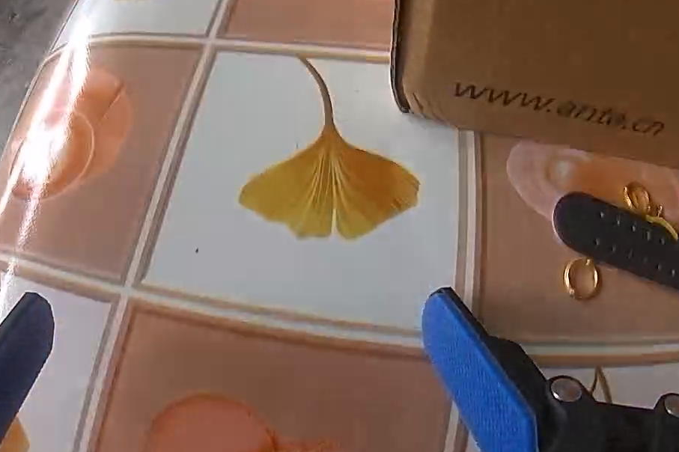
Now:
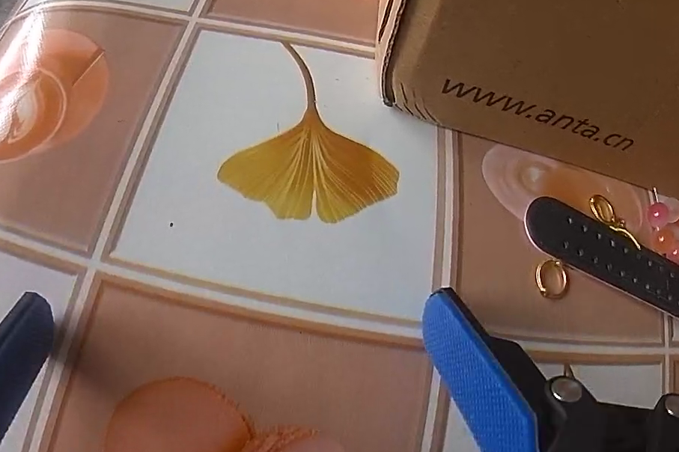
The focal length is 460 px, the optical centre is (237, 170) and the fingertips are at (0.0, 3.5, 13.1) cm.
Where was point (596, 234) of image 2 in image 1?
[630, 226]
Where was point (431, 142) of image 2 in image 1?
[452, 146]
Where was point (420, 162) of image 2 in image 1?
[441, 168]
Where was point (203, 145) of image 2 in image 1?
[224, 169]
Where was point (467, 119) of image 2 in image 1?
[486, 119]
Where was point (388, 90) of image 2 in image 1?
[402, 99]
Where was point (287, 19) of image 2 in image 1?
[302, 32]
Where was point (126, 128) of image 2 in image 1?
[151, 158]
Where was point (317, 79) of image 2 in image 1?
[333, 92]
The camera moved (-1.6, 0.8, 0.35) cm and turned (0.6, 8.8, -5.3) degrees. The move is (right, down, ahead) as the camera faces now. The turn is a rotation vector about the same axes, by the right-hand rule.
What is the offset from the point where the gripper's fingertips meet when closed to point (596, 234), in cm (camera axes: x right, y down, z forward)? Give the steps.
Match in image 1: (630, 226)
Lens distortion: too large to triangulate
Depth by eye ~ 11.9 cm
Right of the camera ~ 12.1 cm
Down from the camera ~ 2.2 cm
Offset = (right, down, depth) - fingertips = (12.1, 2.2, 11.9) - (0.0, 3.5, 13.1) = (12.1, -1.3, -1.2) cm
Between the fingers? no
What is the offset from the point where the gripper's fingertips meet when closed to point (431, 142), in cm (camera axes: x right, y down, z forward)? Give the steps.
Match in image 1: (452, 146)
Lens distortion: significant, but it mostly cancels in the depth
Without the rotation = (452, 146) rotated by (-0.6, -8.8, 5.3) degrees = (372, 168)
Disparity in x = 372 - 431 = -59 px
Pixels from centre = 372 - 237 = 135 px
Depth = (focal length * move right - pixels from centre * move ahead) / disparity = (460 * (-1.6) - 135 * 0.35) / (-59) = (-736 - 47.25) / (-59) = -783.25 / (-59) = 13.3 cm
Right of the camera ~ 6.0 cm
Down from the camera ~ -0.8 cm
Offset = (right, down, depth) - fingertips = (6.0, -0.8, 13.3) - (0.0, 3.5, 13.1) = (6.0, -4.3, 0.2) cm
Between the fingers? no
